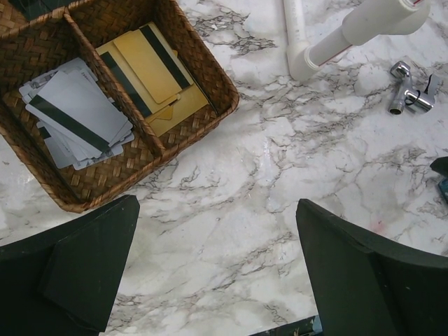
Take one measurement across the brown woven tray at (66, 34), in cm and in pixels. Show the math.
Real size ~ 19.0 cm
Edge pixels: (4, 136), (182, 12)
Size in the image = sqrt((182 - 4)**2 + (136 - 12)**2) = 217 px
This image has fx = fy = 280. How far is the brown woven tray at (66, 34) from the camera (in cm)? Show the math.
Depth = focal length * real size / size in the image = 280 * 19.0 / 217 = 24.5 cm
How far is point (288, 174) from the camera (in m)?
0.373
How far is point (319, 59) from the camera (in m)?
0.326
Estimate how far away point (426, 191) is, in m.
0.448
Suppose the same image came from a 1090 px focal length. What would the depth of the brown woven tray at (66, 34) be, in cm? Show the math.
Depth = focal length * real size / size in the image = 1090 * 19.0 / 217 = 95.4 cm
